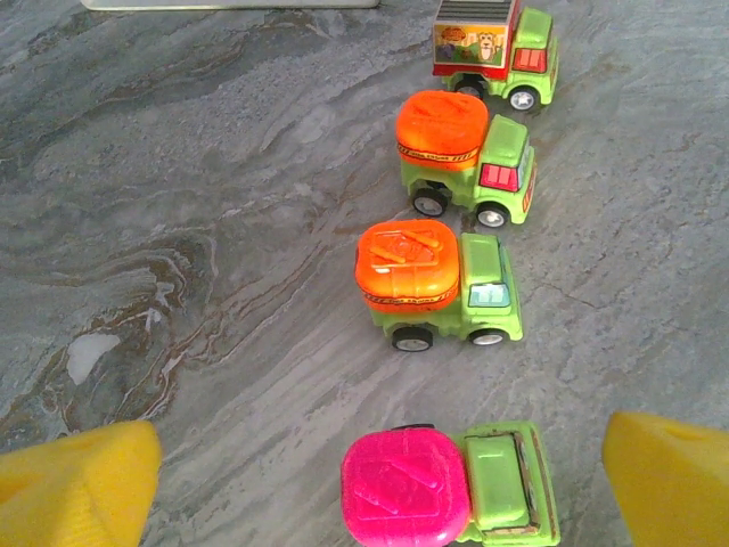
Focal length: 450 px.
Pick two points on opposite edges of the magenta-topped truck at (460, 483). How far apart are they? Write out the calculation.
Real size ~ 5.3 cm
Endpoints: (341, 483), (550, 483)
Size in pixels = 550 - 341 = 209 px
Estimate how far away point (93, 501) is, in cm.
7.3
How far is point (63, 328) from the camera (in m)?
0.177
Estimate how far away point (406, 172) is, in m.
0.162
